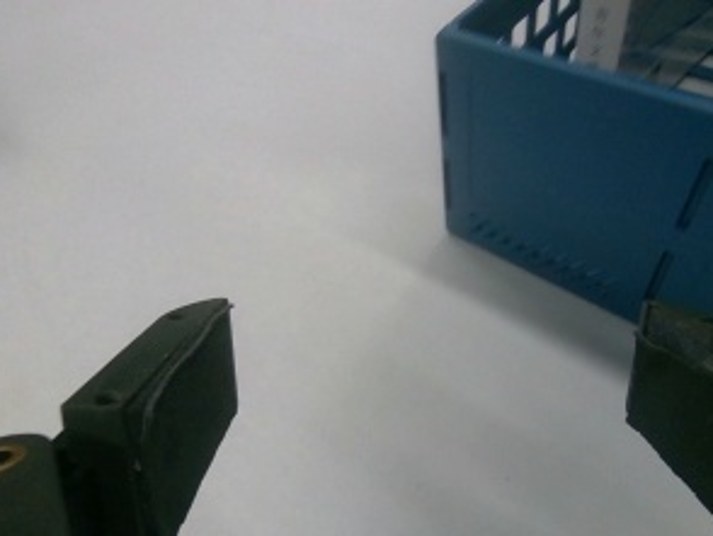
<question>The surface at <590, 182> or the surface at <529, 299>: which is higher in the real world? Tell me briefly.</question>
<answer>The surface at <590, 182> is higher.</answer>
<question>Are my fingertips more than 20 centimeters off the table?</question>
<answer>no</answer>
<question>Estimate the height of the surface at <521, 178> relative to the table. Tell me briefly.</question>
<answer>It's 4.6 centimeters up.</answer>
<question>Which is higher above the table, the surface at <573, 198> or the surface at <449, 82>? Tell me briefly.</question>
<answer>It's the surface at <449, 82>.</answer>
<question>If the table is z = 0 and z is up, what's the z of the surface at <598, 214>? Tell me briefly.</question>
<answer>Its height is 4.5 centimeters.</answer>
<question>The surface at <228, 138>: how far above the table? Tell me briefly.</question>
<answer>It's 0.0 centimeters up.</answer>
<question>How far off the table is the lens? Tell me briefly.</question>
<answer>The camera is at 17.4 centimeters.</answer>
